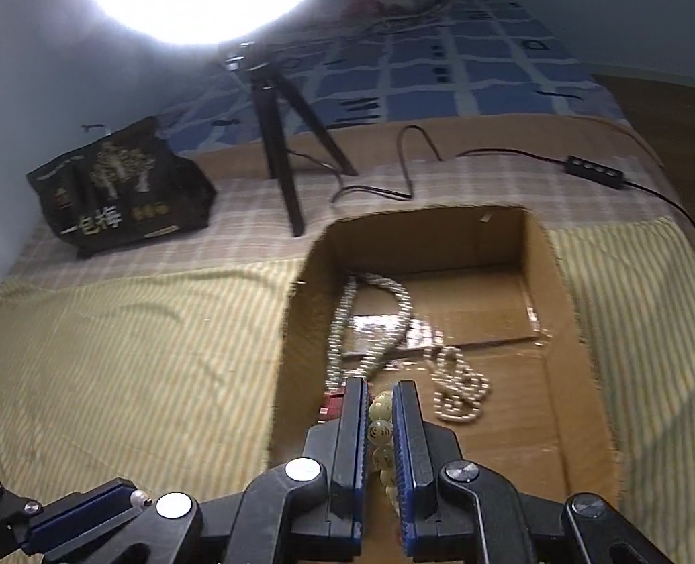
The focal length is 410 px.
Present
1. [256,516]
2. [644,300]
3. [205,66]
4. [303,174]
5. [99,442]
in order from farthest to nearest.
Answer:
1. [205,66]
2. [303,174]
3. [99,442]
4. [644,300]
5. [256,516]

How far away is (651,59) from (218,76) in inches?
65.44

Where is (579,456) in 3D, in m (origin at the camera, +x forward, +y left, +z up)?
(0.195, -0.132, -0.101)

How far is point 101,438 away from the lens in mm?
301

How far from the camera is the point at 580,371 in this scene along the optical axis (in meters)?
0.206

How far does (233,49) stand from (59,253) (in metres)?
0.419

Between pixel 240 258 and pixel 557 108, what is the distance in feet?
1.650

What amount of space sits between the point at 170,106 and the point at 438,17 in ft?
2.470

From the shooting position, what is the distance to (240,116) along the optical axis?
0.712 m

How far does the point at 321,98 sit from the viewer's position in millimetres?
708

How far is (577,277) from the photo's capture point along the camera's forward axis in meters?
0.304

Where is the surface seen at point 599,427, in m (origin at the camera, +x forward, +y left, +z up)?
(0.177, -0.130, -0.077)

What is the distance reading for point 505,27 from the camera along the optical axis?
900 mm

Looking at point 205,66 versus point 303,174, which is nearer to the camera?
point 303,174

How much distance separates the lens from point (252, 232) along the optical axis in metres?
0.445

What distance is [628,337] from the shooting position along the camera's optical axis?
256 mm

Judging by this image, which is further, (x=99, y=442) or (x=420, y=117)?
(x=420, y=117)

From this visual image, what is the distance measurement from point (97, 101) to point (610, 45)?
176.0 centimetres

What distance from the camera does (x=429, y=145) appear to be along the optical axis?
1.599ft

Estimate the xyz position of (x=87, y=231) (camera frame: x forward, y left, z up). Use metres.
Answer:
(0.467, 0.345, 0.067)

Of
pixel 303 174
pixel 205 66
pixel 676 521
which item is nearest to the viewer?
pixel 676 521

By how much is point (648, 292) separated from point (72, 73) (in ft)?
3.317

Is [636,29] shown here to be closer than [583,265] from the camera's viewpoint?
No
